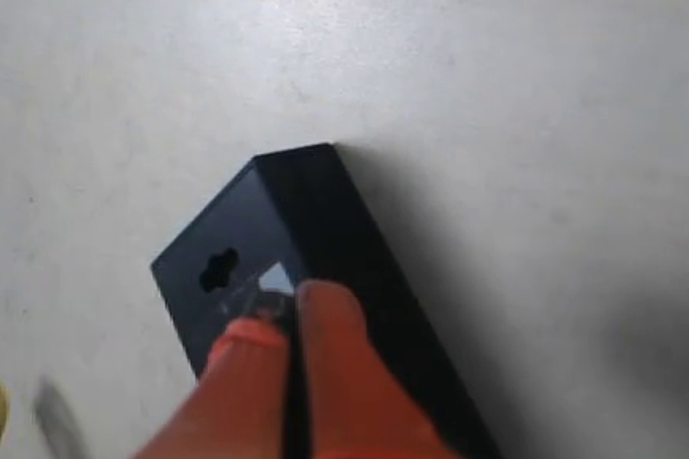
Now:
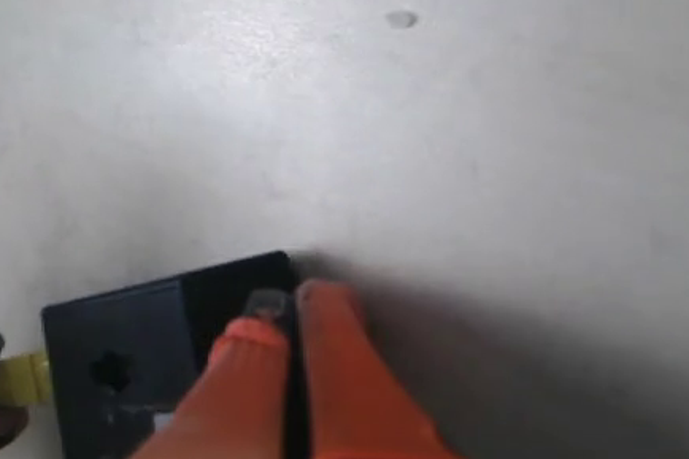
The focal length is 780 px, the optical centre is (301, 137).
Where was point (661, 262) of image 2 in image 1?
[590, 119]
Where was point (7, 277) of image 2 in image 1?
[87, 190]
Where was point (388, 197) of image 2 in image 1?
[390, 91]
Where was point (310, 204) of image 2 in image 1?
[331, 103]
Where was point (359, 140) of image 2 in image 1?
[366, 48]
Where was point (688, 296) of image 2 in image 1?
[609, 142]
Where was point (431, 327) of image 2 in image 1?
[427, 189]
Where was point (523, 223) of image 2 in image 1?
[491, 100]
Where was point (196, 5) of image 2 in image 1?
out of view
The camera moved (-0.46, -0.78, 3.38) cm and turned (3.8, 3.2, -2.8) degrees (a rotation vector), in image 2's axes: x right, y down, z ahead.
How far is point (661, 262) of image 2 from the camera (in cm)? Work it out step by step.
Same point in image 1: (590, 119)
Lens distortion: small
With the camera's turn undone = (590, 119) rotated by (-3.8, -3.2, 2.8) degrees = (541, 183)
Disparity in x = 541 - 661 = -120 px
Pixels from centre = 541 - 301 = 240 px
Depth = (focal length · move right - pixels from centre · move ahead) / disparity = (780 · (-0.46) - 240 · 3.38) / (-120) = (-358.8 - 811.2) / (-120) = -1170 / (-120) = 9.8 cm
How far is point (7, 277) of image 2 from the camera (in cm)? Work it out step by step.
Same point in image 1: (87, 190)
Lens distortion: small
With the camera's turn undone = (87, 190) rotated by (-3.8, -3.2, 2.8) degrees = (34, 232)
Disparity in y = 232 - 277 = -45 px
Pixels from centre = 232 - 137 = 95 px
Depth = (focal length · move down - pixels from centre · move ahead) / disparity = (780 · (-0.78) - 95 · 3.38) / (-45) = (-608.4 - 321.1) / (-45) = -929.5 / (-45) = 20.7 cm
